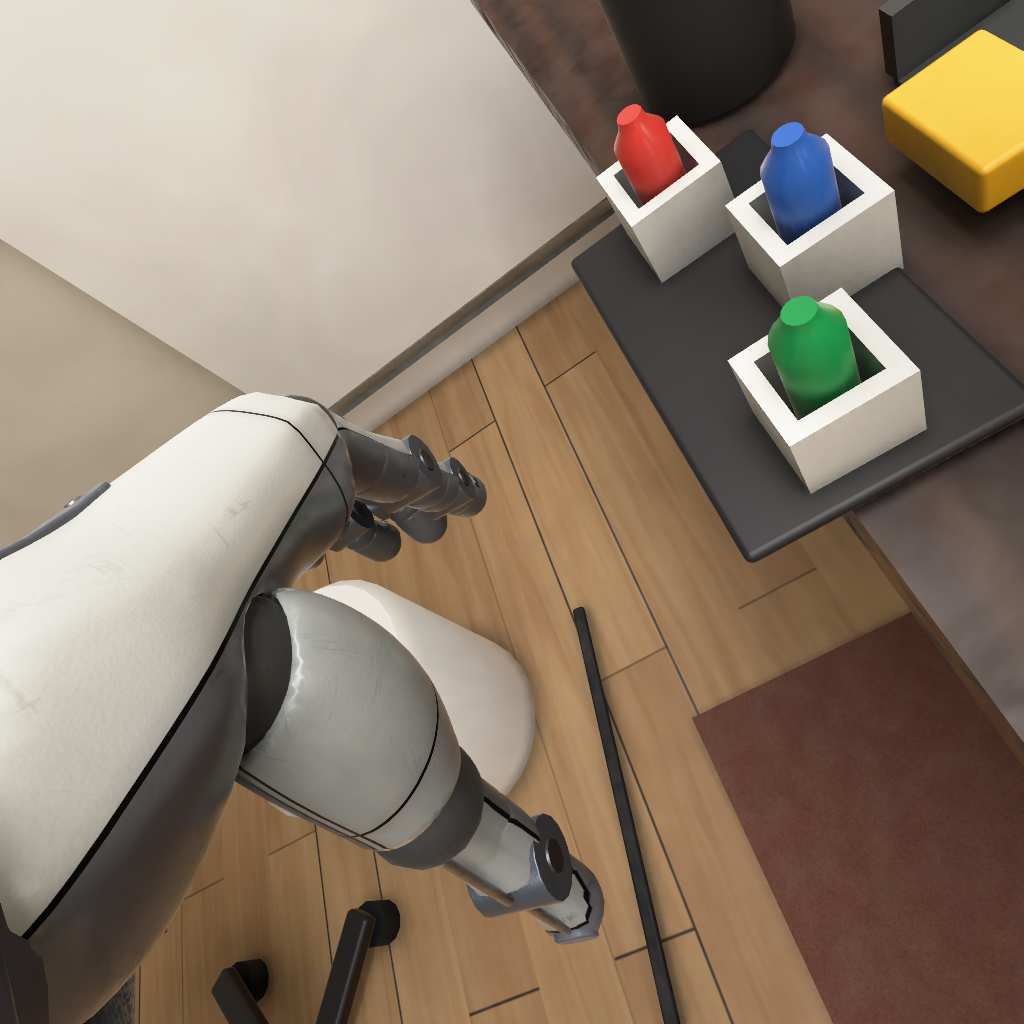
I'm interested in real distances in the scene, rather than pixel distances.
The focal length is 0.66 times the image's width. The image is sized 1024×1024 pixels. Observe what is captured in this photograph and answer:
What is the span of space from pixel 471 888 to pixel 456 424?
4.805ft

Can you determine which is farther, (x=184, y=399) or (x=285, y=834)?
(x=184, y=399)

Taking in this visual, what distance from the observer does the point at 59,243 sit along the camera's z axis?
3.656 ft

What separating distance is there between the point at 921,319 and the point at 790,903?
0.852 m

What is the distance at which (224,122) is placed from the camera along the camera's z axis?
1.048 metres

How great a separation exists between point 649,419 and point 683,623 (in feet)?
1.318

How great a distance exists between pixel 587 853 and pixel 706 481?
90.2 centimetres

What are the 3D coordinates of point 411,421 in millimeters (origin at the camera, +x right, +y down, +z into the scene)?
(-242, -218, 1659)

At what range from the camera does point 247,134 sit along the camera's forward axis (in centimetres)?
107.0

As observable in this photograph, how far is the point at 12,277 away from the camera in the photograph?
3.973 feet

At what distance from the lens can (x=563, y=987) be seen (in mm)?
1002

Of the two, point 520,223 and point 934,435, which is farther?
point 520,223

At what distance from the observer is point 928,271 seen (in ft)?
1.077

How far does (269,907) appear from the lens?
1.328m

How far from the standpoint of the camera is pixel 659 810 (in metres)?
1.027

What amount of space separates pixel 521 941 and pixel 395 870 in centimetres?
27.3

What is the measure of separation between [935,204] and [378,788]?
0.381 metres

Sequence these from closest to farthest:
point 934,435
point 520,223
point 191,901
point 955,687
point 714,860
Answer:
1. point 934,435
2. point 955,687
3. point 714,860
4. point 520,223
5. point 191,901

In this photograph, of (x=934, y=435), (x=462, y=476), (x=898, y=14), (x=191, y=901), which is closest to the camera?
(x=462, y=476)

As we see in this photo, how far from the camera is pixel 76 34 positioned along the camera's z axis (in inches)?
36.14

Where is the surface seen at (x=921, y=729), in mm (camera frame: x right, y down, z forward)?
(529, 281, 892)

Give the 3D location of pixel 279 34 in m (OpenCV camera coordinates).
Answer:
(-0.331, -0.680, 0.982)

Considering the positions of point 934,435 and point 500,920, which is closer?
point 934,435
